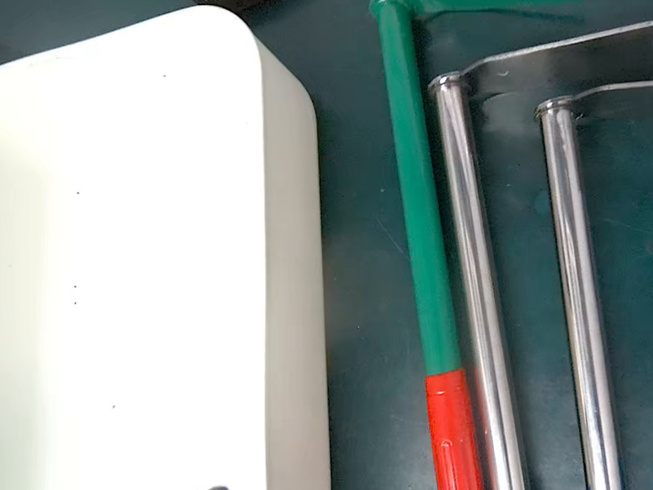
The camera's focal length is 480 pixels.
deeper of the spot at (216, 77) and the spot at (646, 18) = The spot at (216, 77).
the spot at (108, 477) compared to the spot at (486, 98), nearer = The spot at (486, 98).
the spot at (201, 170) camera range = 407 mm.
